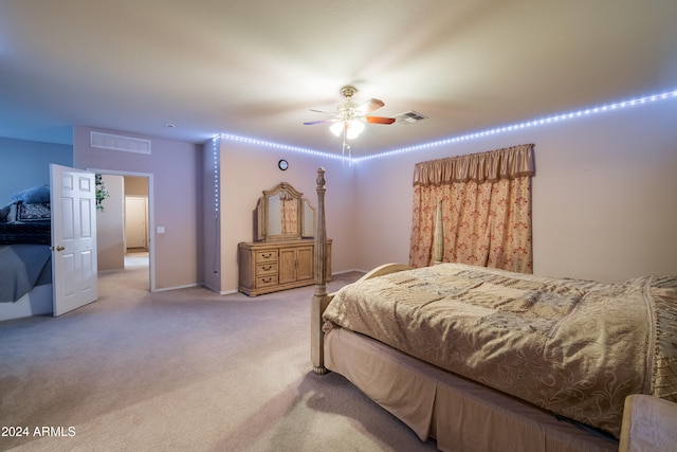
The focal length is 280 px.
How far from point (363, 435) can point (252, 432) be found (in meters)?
0.66

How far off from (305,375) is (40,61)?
3288mm

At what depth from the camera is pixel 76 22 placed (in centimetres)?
181

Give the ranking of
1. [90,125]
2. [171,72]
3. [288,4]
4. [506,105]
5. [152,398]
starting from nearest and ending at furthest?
[288,4], [152,398], [171,72], [506,105], [90,125]

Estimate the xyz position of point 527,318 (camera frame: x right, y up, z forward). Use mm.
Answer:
(1027, -501, 1527)

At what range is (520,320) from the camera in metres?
1.48

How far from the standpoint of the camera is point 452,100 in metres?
2.99

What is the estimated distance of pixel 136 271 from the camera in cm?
617

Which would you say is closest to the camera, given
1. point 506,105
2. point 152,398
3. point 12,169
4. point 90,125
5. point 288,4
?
point 288,4

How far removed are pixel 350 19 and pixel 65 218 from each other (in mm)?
4215

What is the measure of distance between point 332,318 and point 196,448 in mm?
1096

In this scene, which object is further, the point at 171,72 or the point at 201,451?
the point at 171,72

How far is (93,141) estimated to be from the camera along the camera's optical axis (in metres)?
4.02

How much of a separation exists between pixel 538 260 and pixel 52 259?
6197mm

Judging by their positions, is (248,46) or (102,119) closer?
(248,46)

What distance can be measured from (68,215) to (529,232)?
6.08 metres

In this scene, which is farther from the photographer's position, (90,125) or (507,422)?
(90,125)

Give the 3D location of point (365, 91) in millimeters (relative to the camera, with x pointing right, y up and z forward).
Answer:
(268, 1333, 2785)

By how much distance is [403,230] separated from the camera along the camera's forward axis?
5340 millimetres

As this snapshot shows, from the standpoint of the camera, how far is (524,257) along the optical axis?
12.3 feet

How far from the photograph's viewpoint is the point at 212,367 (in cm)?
237

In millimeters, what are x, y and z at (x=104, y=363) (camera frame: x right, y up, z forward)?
(-2011, -1180, 2410)

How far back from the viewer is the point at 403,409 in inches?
67.9
